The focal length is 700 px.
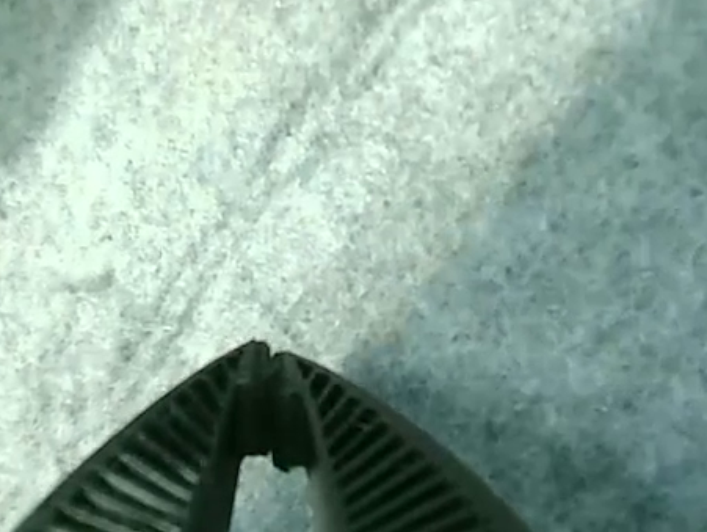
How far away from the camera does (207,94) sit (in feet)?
0.494

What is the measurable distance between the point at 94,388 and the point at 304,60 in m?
0.083

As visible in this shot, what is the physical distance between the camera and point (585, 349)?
0.125 metres

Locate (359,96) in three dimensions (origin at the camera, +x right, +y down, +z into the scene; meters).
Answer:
(0.001, -0.034, 0.140)

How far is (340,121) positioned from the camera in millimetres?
141

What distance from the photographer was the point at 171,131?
0.153 meters

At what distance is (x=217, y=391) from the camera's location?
109mm

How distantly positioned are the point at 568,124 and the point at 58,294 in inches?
4.48

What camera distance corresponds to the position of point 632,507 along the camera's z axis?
0.398 ft

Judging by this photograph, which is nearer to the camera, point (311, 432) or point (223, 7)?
point (311, 432)

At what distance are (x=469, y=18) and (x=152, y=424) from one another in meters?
0.092

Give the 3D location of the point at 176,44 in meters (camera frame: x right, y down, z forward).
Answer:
(-0.039, -0.049, 0.154)

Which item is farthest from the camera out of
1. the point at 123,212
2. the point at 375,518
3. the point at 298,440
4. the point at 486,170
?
the point at 123,212

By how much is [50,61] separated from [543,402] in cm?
13.3

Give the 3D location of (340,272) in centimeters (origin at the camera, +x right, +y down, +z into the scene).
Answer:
(-0.2, 0.1, 13.9)

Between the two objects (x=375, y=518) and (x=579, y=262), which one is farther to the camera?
(x=579, y=262)

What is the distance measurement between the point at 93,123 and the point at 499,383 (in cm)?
10.5

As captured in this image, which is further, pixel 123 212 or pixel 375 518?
pixel 123 212

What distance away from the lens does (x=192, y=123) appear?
151mm

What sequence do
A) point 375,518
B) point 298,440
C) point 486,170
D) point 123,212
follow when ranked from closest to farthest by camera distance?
point 375,518 < point 298,440 < point 486,170 < point 123,212

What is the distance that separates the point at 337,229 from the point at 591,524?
2.71 inches

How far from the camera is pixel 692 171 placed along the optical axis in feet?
0.396

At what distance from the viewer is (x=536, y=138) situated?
0.129 meters
